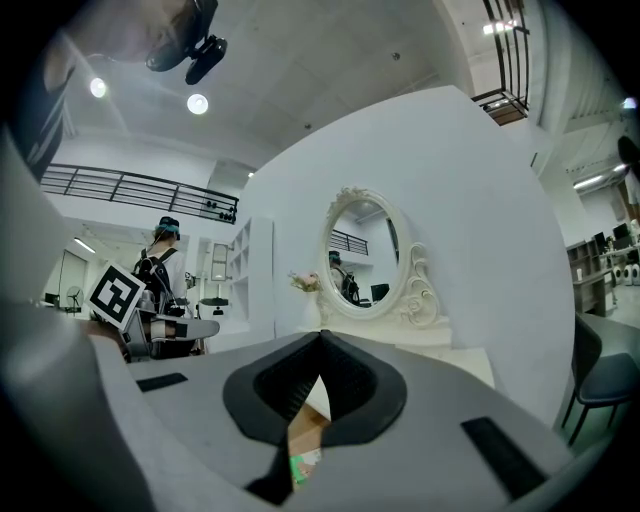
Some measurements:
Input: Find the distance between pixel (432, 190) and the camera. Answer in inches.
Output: approximately 20.9 inches
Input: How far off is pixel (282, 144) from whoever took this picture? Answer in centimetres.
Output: approximately 407.5 centimetres
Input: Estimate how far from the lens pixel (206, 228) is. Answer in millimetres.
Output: approximately 2670 millimetres
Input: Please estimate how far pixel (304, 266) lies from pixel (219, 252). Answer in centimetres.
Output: approximately 154.2 centimetres
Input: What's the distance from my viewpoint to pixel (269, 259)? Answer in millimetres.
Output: approximately 1446 millimetres
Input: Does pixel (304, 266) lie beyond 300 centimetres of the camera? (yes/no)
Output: no
